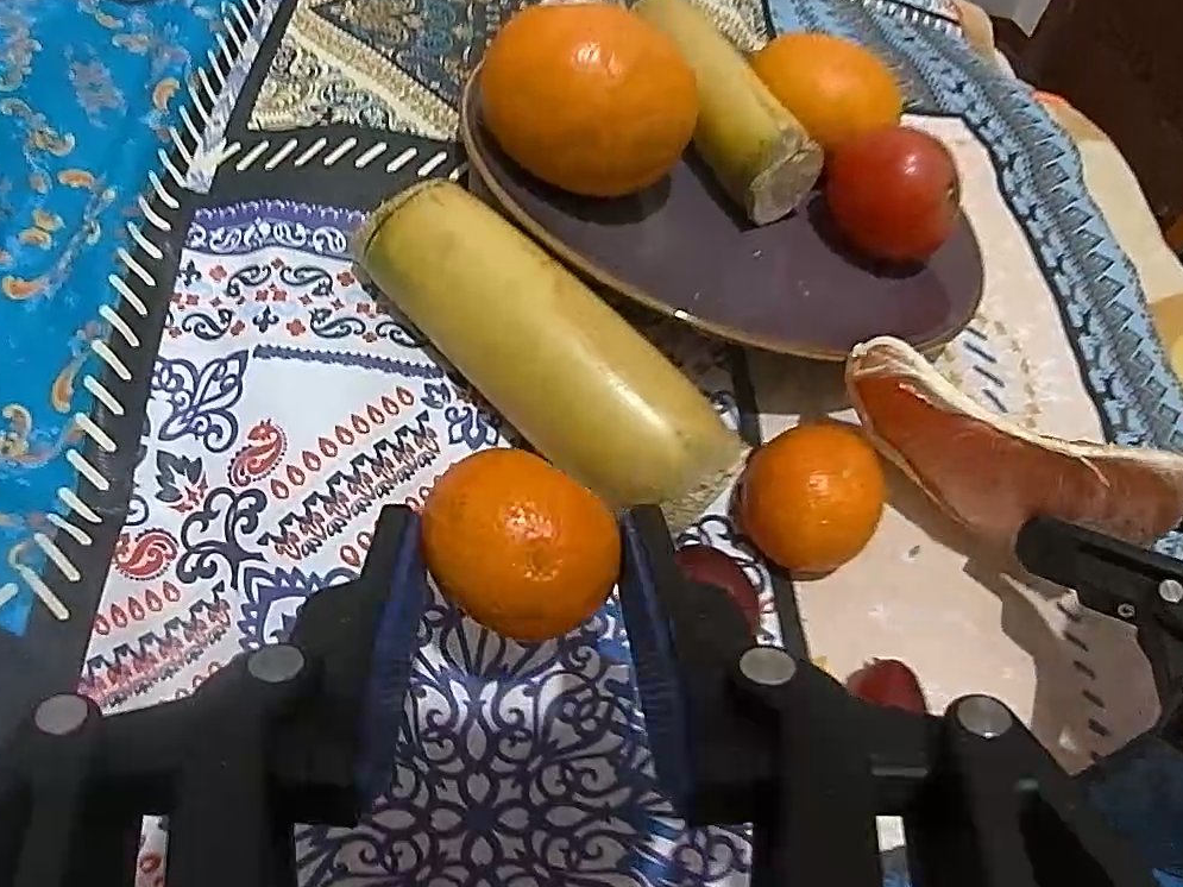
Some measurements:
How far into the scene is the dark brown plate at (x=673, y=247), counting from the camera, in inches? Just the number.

9

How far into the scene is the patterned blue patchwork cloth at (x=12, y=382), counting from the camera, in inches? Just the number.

6

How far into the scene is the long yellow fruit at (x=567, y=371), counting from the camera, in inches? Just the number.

6

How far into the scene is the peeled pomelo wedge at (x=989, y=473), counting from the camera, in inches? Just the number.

6

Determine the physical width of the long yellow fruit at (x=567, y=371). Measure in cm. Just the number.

4

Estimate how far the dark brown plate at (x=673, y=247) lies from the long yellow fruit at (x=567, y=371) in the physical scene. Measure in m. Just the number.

0.08

